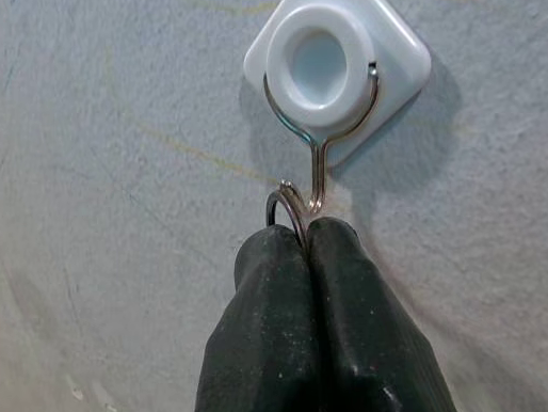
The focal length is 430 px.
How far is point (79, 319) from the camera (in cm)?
23.9
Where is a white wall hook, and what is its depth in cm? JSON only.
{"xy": [338, 65], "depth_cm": 10.2}
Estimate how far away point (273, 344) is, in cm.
6.0
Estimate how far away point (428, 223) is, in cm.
11.2
